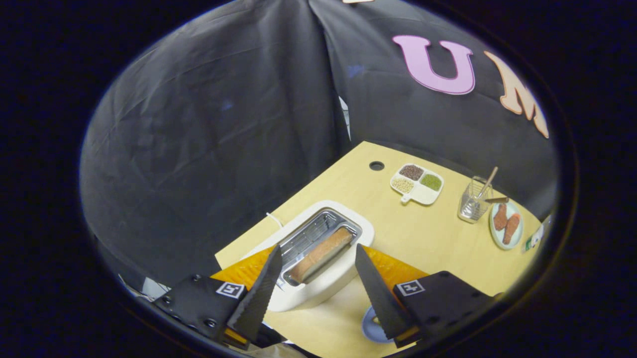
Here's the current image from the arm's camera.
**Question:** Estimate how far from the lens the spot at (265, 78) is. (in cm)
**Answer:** Around 45.8 cm

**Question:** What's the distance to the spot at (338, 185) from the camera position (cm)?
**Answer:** Around 54.0 cm

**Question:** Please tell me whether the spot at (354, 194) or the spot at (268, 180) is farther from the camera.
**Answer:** The spot at (268, 180)

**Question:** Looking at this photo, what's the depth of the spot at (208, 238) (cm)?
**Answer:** Around 57.9 cm

